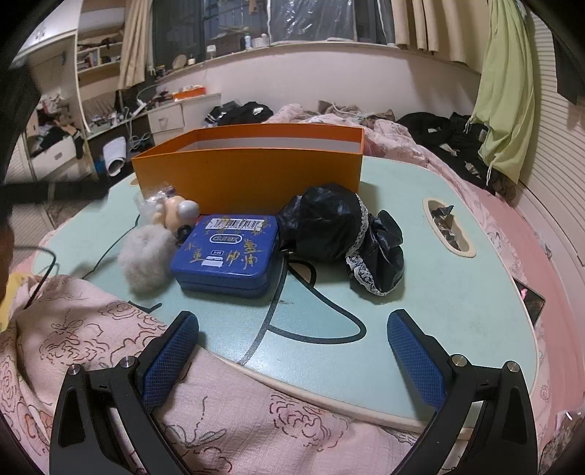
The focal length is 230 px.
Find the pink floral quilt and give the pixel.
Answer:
(73, 351)

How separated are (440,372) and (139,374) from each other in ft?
0.350

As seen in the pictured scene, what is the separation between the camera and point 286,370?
0.393ft

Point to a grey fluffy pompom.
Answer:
(146,255)

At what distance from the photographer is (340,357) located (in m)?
0.125

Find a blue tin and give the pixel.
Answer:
(227, 252)

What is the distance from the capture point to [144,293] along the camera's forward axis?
160 mm

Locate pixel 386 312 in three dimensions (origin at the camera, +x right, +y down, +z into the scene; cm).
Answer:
(6.6, 4.6, 14.8)

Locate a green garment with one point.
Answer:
[508, 91]

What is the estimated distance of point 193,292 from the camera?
164 mm

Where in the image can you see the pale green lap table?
(456, 278)

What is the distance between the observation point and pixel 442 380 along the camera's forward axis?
0.181ft

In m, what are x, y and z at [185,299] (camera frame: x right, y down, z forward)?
(-0.085, 0.039, 0.159)

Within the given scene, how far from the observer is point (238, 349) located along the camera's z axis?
0.130 meters

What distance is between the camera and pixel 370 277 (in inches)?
6.17

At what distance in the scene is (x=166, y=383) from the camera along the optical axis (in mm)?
67

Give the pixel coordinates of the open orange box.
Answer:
(252,167)

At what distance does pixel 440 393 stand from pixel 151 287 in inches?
8.10
